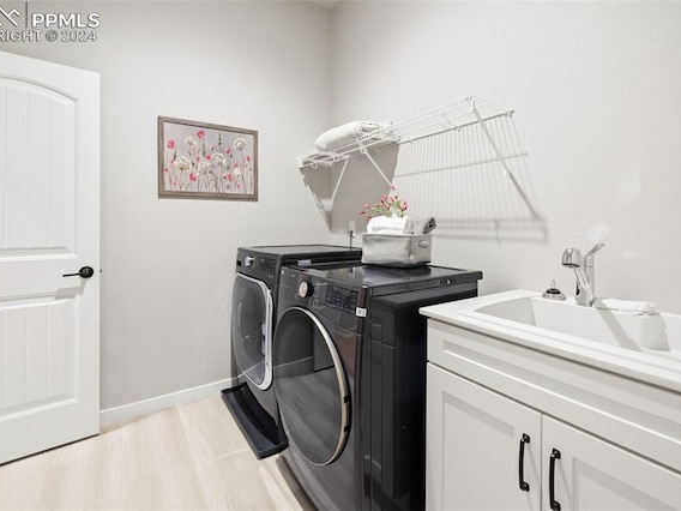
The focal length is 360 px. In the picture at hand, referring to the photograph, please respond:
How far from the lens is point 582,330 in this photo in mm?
1249

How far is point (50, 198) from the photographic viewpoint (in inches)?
70.5

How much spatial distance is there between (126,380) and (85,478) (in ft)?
1.93

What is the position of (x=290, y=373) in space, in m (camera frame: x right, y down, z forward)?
(-0.22, 0.51, 1.56)

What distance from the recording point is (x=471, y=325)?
1021 mm

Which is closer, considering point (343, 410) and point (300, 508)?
point (343, 410)

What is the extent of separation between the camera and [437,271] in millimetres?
1606

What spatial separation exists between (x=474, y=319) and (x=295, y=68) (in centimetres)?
240

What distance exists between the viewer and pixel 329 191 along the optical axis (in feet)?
9.52

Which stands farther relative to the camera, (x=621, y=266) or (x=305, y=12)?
(x=305, y=12)

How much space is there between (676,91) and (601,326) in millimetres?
779

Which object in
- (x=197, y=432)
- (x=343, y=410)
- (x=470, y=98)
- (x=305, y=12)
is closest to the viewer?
(x=343, y=410)

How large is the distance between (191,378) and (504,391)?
2045 millimetres

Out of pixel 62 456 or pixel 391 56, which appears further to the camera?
pixel 391 56

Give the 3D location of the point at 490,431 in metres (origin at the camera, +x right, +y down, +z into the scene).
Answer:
(0.41, 0.49, 1.00)

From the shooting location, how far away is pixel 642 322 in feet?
3.71

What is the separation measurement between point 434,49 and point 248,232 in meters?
1.61

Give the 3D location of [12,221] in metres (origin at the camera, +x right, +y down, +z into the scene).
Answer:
(-1.59, -0.16, 1.70)

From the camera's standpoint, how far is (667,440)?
693 mm

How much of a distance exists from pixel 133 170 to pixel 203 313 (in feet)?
3.22

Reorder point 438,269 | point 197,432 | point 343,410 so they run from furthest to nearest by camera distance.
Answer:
point 197,432 > point 438,269 > point 343,410

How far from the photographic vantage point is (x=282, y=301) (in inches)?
65.5

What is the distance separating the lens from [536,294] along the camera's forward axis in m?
1.47
